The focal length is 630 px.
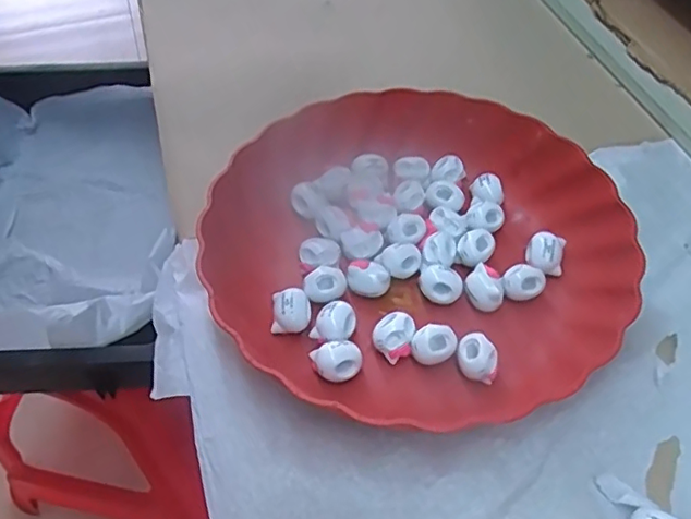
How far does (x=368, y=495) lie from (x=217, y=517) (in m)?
0.073

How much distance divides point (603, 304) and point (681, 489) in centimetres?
10.0

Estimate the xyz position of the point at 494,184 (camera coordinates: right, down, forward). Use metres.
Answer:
(0.099, -0.050, 0.419)

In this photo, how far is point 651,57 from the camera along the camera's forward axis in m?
0.521

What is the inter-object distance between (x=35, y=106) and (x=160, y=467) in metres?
0.537

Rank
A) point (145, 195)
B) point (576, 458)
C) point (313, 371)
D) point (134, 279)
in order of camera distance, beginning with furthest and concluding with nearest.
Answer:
point (145, 195) → point (134, 279) → point (313, 371) → point (576, 458)

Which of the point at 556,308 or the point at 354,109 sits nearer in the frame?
the point at 556,308

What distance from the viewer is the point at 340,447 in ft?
1.036

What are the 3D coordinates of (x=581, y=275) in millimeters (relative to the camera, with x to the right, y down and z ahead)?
(143, 10, 381)

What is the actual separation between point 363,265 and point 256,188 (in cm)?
9.1

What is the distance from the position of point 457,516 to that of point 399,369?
8.5 centimetres

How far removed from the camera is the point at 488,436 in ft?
1.042

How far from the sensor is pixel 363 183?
42.4cm

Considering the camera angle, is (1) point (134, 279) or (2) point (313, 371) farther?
(1) point (134, 279)

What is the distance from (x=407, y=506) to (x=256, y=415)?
8.6 centimetres

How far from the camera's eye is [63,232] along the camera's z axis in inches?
30.62

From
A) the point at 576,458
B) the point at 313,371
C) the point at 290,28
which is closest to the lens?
the point at 576,458

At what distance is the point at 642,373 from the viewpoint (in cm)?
34.2

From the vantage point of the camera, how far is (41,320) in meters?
0.524

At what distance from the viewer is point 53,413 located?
115.1 centimetres

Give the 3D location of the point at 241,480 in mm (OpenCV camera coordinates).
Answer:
(-50, 107, 303)

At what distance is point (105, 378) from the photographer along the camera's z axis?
23.06 inches

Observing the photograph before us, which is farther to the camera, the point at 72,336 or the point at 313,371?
the point at 72,336
